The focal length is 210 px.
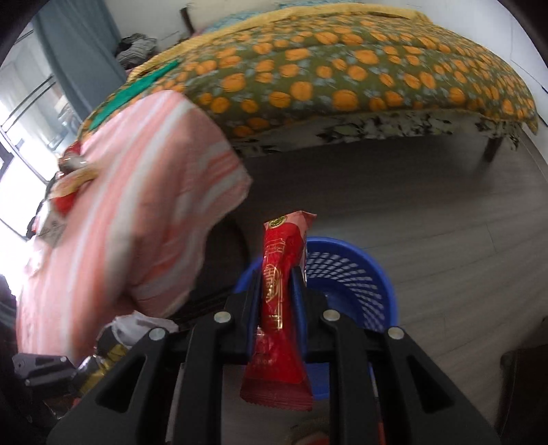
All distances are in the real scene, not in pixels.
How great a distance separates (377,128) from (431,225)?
34.0 centimetres

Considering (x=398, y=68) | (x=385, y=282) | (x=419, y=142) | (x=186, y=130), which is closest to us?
(x=186, y=130)

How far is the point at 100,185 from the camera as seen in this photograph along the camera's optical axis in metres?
0.206

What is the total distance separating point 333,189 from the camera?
0.677 meters

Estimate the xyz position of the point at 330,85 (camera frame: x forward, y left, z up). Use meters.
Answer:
(0.341, -0.113, 0.281)

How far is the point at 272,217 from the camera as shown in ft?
2.238

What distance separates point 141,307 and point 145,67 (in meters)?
1.245

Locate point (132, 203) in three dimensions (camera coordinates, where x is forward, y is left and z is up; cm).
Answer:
(16.1, 12.9, 2.1)

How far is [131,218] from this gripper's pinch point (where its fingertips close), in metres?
0.136

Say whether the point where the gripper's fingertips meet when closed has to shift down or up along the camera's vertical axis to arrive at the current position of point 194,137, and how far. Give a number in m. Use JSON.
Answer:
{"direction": "up", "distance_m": 0.159}

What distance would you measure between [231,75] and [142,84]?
0.422 metres

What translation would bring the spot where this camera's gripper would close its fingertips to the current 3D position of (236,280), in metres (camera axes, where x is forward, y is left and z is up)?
(0.472, 0.113, -0.123)

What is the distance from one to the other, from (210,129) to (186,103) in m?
0.077

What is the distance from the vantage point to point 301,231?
0.135 metres

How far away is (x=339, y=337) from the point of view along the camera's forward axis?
2.50 inches

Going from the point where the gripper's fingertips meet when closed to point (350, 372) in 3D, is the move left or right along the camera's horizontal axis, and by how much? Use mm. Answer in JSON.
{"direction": "right", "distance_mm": 22}

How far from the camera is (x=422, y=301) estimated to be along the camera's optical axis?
1.443ft

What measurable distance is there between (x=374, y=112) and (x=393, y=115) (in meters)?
0.149

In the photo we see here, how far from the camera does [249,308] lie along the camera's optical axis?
0.281 feet

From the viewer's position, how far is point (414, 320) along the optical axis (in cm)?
42.4

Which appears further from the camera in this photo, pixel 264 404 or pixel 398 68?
pixel 398 68

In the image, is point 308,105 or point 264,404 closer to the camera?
point 264,404

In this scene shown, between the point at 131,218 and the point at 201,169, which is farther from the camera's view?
the point at 201,169

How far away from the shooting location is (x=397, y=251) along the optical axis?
52.6 centimetres

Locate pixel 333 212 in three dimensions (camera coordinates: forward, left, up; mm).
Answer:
(636, -184, 45)

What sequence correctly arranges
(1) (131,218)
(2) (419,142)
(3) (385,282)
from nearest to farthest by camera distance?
(1) (131,218), (3) (385,282), (2) (419,142)

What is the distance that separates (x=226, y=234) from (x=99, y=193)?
1.648 feet
